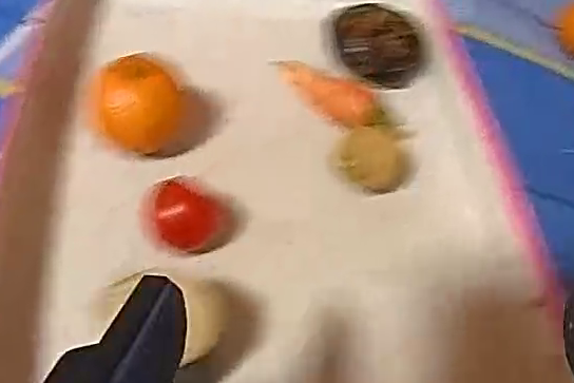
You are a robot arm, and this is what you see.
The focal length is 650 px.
[request] Comparing the red tomato at (180, 211) with the orange at (134, 101), which is smaller in real life? Return JSON.
[reply] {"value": "red tomato"}
[request] Which vertical direction in the frame gets the orange at (134, 101) over to the red tomato at (180, 211)? Return JSON.
[reply] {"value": "down"}
[request] Should the orange at (134, 101) be slid right or left to be centred horizontally, assuming the camera doesn't move? Return JSON.
[reply] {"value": "right"}
